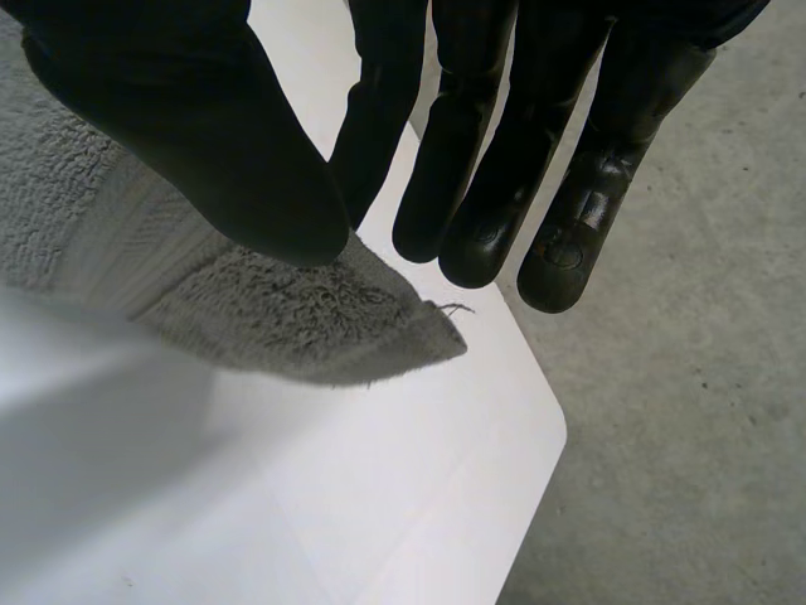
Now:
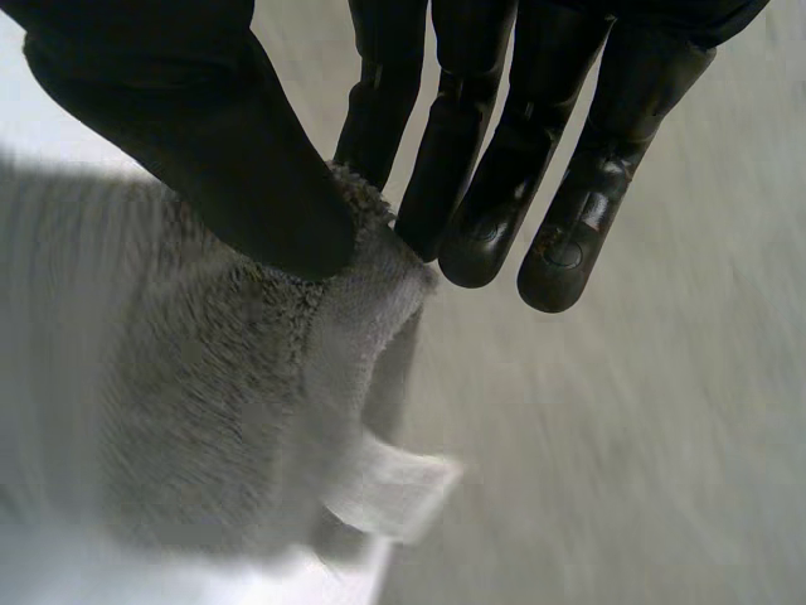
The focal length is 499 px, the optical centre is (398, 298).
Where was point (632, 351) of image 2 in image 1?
[795, 321]
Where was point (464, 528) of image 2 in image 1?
[623, 447]
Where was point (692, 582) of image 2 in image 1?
out of view
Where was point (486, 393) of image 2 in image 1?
[652, 344]
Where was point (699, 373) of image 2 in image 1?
out of view
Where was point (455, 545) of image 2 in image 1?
[615, 458]
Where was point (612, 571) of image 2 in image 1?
[755, 502]
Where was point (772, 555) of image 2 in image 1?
out of view
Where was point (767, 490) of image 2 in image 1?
out of view
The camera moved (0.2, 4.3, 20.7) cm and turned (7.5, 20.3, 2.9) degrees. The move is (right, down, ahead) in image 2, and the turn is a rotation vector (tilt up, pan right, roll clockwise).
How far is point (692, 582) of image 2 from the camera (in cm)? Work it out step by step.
Same point in image 1: out of view, so can't triangulate
Estimated depth ≈ 58.2 cm
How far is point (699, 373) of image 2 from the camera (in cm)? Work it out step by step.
Same point in image 1: out of view, so can't triangulate
Estimated depth ≈ 54.5 cm
